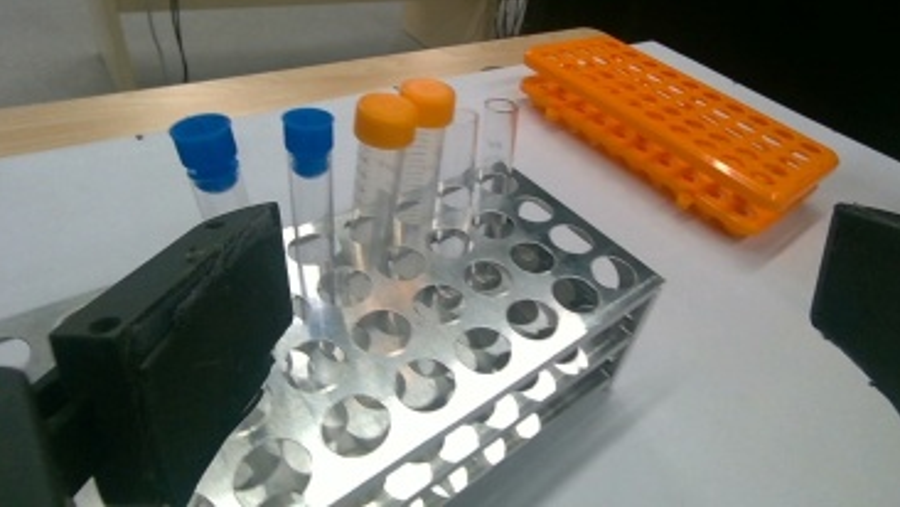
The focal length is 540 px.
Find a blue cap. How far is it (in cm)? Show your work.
Location: (308, 119)
Endpoints: (308, 109), (308, 175)
Span in the image = 175 - 109 = 66 px
Actual span ≈ 2.2 cm
Distance = focal length · actual span / span in the image = 540 · 2.2 / 66 = 18.0 cm
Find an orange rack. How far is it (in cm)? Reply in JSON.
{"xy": [734, 166], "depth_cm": 36.4}
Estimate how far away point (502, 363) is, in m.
0.173
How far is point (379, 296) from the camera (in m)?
0.184
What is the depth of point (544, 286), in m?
0.202
